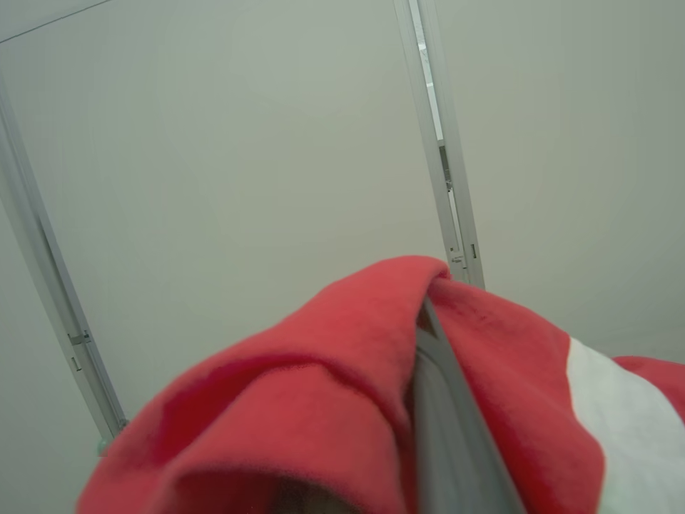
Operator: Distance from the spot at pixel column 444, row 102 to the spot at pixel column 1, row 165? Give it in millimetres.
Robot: Around 1017 millimeters, point to point.
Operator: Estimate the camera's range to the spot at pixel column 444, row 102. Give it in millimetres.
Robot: That's 760 millimeters.
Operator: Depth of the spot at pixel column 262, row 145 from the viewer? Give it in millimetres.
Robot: 830 millimeters.
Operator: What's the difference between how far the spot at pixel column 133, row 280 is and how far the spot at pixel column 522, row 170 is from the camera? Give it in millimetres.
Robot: 170 millimeters behind.
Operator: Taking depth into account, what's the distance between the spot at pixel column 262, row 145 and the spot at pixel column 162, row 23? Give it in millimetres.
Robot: My estimate is 352 millimeters.
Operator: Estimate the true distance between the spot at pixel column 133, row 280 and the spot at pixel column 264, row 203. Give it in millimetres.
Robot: It comes to 393 millimeters.
